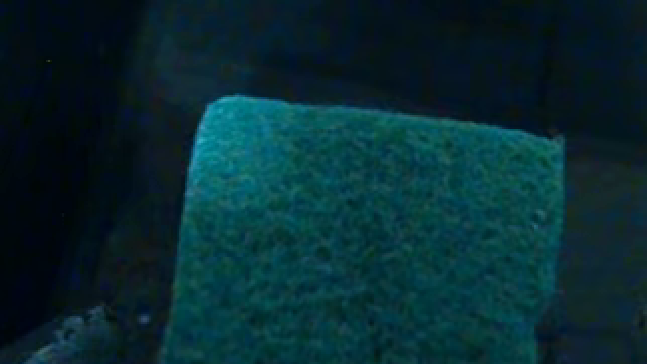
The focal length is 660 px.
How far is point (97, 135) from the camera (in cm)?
12.5
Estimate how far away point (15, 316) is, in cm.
11.0
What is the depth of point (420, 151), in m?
0.093
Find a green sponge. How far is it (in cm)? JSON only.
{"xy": [370, 218], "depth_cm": 9.1}
